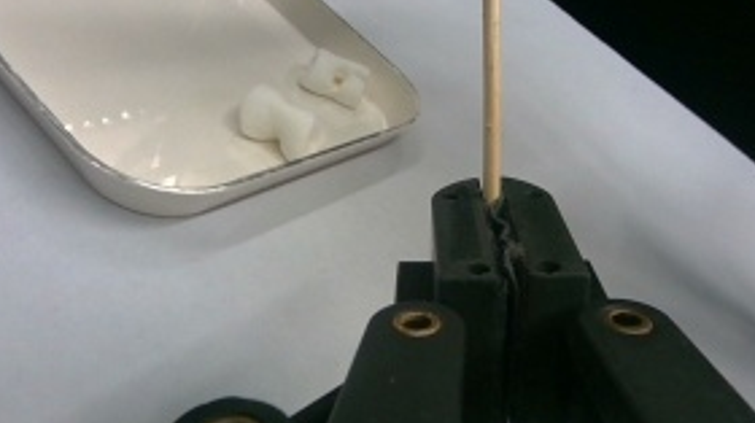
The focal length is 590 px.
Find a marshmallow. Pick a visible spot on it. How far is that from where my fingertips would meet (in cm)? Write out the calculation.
Where the fingertips would meet: at (481, 249), depth ≈ 11.4 cm
Marshmallow: at (333, 76), depth ≈ 25.8 cm
Ahead = object depth - fingertip depth = 25.8 - 11.4 = 14.4 cm
Right of the fingertips ≈ -5.3 cm
Down from the fingertips ≈ -6.7 cm
Straight-line distance = √(ahead² + right² + down²) = √(14.4² + (-5.3)² + (-6.7)²) = 16.7 cm
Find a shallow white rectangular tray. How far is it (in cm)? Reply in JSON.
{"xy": [130, 14], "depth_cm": 23.7}
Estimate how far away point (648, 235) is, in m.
0.32
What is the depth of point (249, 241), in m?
0.19
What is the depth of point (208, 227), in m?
0.18
